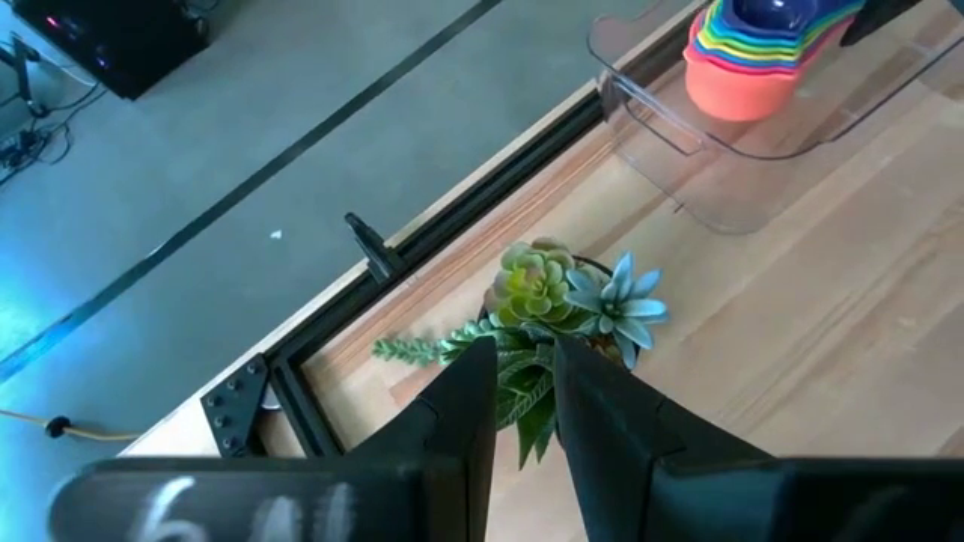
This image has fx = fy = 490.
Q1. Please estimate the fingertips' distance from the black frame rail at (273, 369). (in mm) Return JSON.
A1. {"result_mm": 334}

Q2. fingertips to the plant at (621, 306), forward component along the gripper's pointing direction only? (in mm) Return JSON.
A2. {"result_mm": 149}

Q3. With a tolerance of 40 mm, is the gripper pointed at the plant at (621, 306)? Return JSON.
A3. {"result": false}

